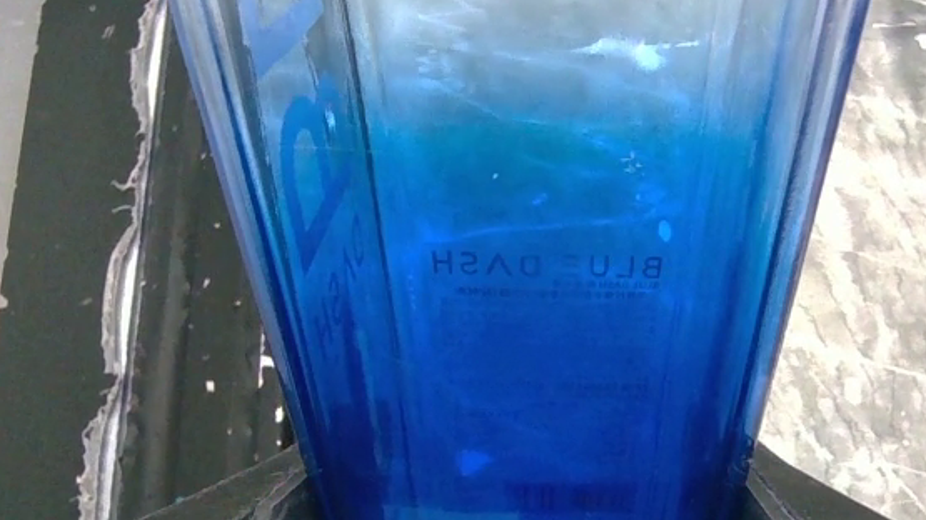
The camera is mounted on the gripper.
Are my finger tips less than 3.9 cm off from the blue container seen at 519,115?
nope
